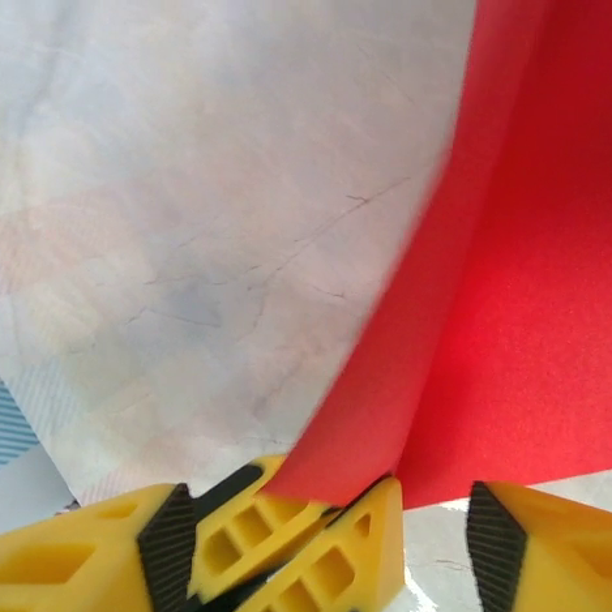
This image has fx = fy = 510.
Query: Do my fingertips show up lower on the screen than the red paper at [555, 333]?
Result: yes
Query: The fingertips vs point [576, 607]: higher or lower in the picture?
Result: higher
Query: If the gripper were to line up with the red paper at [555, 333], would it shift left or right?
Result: right
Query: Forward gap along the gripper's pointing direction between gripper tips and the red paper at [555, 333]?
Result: about 2.3 inches
